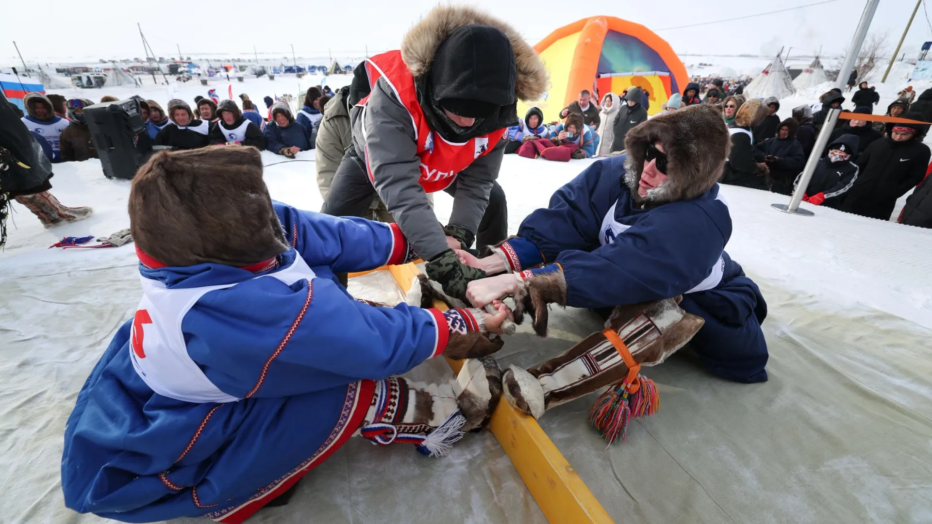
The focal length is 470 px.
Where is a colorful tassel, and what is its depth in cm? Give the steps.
Position in the image: (624, 406)
Endpoints: (595, 428), (654, 384)
Span in the image = √((654 − 595)² + (428 − 384)²) = 74 px
True span ≈ 18.0 cm
Distance = focal length × true span ÷ span in the image = 470 × 18.0 ÷ 74 = 114.3 cm
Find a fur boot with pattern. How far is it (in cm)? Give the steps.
Position in the image: (603, 356)
Endpoints: (510, 401), (700, 317)
Span in the image = √((700 − 510)² + (401 − 317)²) = 208 px
True span ≈ 51.1 cm
Distance = focal length × true span ÷ span in the image = 470 × 51.1 ÷ 208 = 115.5 cm
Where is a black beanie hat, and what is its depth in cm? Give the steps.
Position in the image: (474, 72)
Endpoints: (459, 115), (489, 26)
Span in the image = √((489 − 459)² + (115 − 26)²) = 94 px
True span ≈ 23.2 cm
Distance = focal length × true span ÷ span in the image = 470 × 23.2 ÷ 94 = 116.0 cm
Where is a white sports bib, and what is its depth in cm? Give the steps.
Position in the image: (170, 337)
Endpoints: (140, 375), (298, 255)
Span in the image = √((298 − 140)² + (375 − 255)²) = 198 px
True span ≈ 35.9 cm
Distance = focal length × true span ÷ span in the image = 470 × 35.9 ÷ 198 = 85.2 cm
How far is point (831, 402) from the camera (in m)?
1.314
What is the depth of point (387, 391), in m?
1.089
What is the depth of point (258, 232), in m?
0.881
